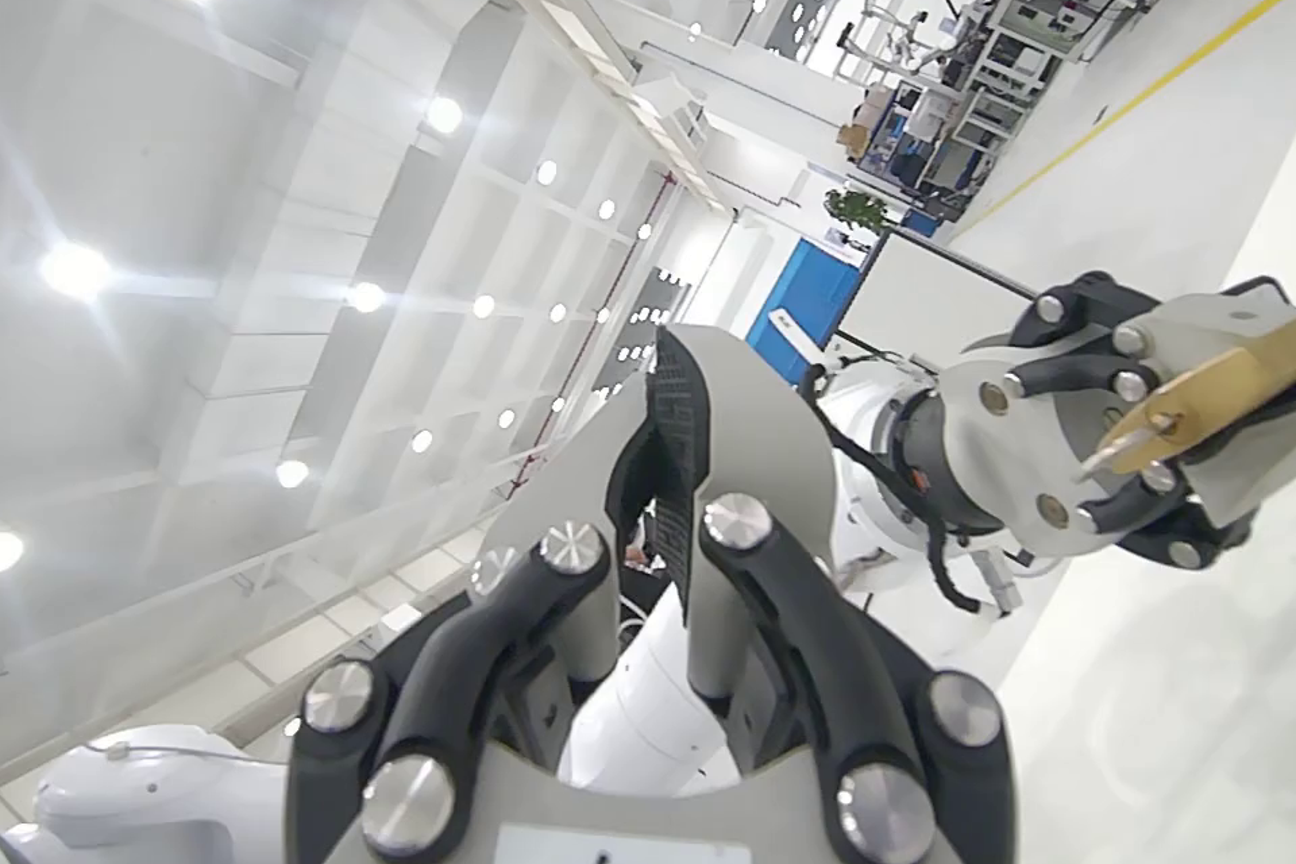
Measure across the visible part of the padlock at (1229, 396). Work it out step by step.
Real size ≈ 1.3 cm
Opposite edges: (1208, 360), (1242, 417)
Size in the image = sqrt((1242 - 1208)^2 + (417 - 360)^2) = 66 px
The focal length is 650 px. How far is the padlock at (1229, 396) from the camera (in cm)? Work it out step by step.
Distance = focal length * real size / size in the image = 650 * 1.3 / 66 = 12.8 cm
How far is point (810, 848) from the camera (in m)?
0.061
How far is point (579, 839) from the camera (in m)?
0.061
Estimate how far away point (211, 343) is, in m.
3.728
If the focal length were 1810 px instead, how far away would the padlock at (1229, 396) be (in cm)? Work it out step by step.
Distance = focal length * real size / size in the image = 1810 * 1.3 / 66 = 35.7 cm
